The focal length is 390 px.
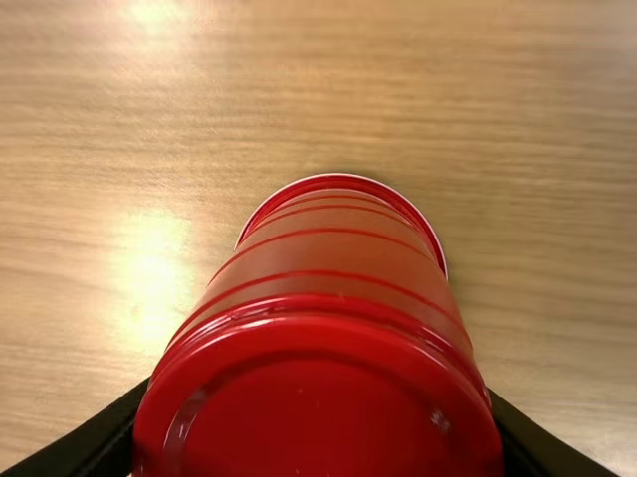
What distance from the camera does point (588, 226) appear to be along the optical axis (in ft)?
0.55

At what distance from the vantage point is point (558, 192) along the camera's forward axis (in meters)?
0.17

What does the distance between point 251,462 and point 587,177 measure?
0.18 meters

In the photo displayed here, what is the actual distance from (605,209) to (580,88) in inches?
2.09

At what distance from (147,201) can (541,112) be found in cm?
17.9

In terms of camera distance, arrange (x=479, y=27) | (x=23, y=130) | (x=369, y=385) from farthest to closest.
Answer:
1. (x=23, y=130)
2. (x=479, y=27)
3. (x=369, y=385)

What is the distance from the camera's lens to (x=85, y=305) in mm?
191

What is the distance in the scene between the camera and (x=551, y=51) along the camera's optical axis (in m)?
0.16

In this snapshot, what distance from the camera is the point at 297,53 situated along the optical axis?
0.543 ft

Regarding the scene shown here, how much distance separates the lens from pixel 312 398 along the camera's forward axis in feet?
0.20

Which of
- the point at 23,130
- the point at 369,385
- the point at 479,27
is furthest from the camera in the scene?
the point at 23,130

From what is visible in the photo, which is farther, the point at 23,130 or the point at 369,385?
the point at 23,130

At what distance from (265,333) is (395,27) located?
0.15m

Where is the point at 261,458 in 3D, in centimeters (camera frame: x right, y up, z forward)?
(-0.9, -3.7, 6.5)

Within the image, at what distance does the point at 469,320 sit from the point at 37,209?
0.699 ft

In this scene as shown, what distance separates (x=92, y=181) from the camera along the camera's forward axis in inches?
7.13

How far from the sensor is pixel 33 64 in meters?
0.17

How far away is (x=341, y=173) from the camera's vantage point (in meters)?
0.17

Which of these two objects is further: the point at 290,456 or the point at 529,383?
the point at 529,383

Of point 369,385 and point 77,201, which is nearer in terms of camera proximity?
point 369,385

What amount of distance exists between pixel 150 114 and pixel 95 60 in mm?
35

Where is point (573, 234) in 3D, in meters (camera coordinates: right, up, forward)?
(0.116, 0.003, 0.170)

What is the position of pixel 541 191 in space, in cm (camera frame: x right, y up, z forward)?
(10.1, 2.2, 16.8)
